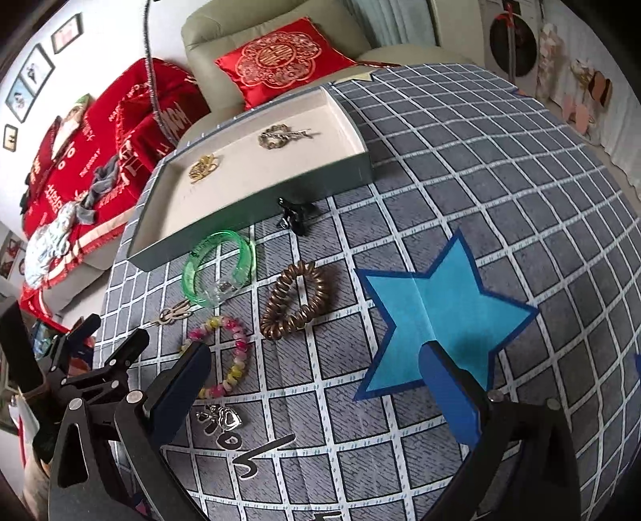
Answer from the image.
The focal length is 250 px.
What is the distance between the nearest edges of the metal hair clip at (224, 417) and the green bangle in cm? 8.0cm
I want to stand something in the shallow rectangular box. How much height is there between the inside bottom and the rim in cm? 3.1cm
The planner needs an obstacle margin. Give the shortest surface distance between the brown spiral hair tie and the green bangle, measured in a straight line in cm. 3.2cm
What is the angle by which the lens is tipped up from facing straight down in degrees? 35°
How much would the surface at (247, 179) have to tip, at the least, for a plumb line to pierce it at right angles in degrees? 1°
